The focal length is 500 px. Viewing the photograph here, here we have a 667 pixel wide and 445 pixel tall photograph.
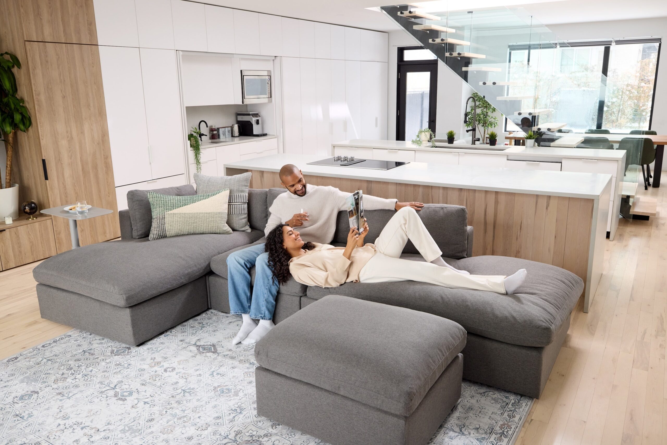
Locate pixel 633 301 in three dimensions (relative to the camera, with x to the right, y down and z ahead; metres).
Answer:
(2.11, 0.55, 3.53)

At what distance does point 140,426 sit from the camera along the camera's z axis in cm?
228

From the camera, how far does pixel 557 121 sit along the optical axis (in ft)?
18.2

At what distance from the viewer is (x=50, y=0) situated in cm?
434

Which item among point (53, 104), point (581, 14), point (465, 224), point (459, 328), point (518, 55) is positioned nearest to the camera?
point (459, 328)

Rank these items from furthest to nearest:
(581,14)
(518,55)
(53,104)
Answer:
(581,14)
(518,55)
(53,104)

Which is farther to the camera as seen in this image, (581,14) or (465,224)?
(581,14)

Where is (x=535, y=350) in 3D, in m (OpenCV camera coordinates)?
(0.95, 0.60, 2.37)

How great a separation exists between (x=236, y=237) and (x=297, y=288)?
96 cm

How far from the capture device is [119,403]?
245cm

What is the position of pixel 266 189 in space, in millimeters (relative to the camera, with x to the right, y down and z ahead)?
(-522, -256, 3945)

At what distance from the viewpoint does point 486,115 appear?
8242mm

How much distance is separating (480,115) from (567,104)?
282 centimetres

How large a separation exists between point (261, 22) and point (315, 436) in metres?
5.69

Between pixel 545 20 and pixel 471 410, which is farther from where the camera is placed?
pixel 545 20

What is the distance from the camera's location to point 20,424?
231 centimetres

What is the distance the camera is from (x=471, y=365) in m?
2.55

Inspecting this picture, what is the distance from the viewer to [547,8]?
6.61 m

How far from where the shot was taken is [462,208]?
3.20 meters

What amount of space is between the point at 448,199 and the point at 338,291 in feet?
4.39

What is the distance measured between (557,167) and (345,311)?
352 cm

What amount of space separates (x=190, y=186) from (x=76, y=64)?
1.72 meters

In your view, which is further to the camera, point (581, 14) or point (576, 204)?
point (581, 14)
